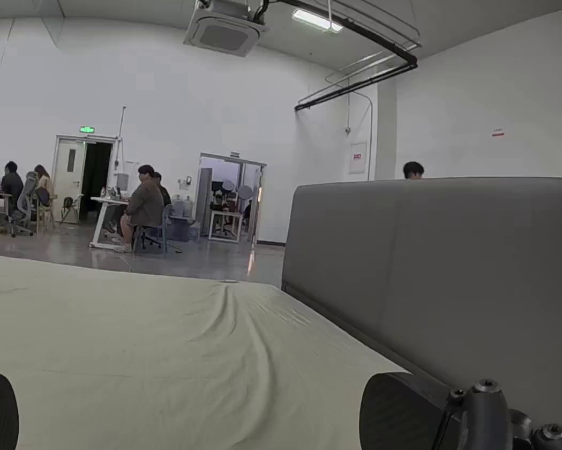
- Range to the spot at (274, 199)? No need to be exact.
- ~804 cm.
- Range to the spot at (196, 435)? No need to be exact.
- ~39 cm.
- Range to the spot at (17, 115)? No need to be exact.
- ~486 cm.
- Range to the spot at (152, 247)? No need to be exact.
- ~481 cm.
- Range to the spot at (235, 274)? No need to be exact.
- ~424 cm.
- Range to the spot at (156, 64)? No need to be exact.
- ~632 cm.
